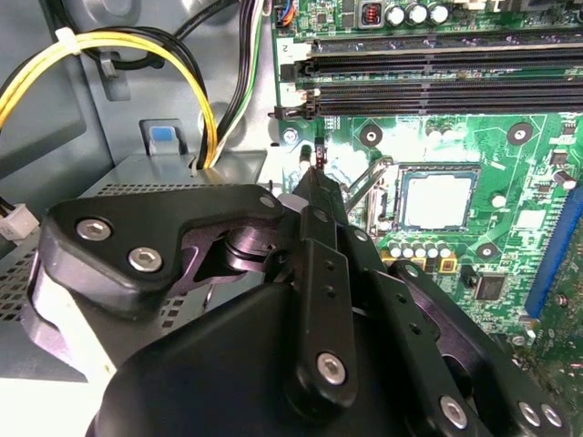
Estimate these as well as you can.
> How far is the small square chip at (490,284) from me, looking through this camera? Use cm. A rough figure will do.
23 centimeters
